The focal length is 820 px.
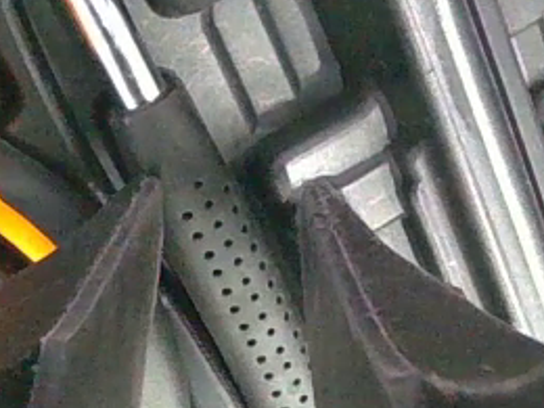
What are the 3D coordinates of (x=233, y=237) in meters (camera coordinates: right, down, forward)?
(-0.007, 0.006, 0.156)

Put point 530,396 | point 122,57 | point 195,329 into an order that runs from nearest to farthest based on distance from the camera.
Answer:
point 530,396
point 122,57
point 195,329

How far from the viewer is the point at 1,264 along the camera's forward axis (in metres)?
0.136

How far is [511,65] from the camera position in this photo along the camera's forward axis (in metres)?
0.157

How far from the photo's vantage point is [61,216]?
0.456ft

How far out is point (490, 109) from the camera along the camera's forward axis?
155 millimetres

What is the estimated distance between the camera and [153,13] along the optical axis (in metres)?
0.140

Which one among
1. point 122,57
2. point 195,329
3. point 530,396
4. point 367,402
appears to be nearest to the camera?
point 530,396

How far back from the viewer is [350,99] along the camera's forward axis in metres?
0.160

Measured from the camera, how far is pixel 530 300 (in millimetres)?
172

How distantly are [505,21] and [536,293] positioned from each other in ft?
0.185

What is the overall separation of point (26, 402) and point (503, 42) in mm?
119

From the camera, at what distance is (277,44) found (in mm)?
153

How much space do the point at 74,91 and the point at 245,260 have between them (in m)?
0.046

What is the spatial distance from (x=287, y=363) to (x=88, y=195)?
0.180 feet

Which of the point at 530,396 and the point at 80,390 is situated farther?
the point at 80,390

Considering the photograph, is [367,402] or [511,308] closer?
[367,402]

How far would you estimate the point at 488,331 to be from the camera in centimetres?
8.3

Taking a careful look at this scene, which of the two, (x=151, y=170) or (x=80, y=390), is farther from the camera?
(x=151, y=170)

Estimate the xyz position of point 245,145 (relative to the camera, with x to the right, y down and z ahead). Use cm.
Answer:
(-0.5, -1.1, 15.4)

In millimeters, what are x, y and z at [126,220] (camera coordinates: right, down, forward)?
(-22, 2, 122)

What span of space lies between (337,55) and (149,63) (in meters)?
0.039
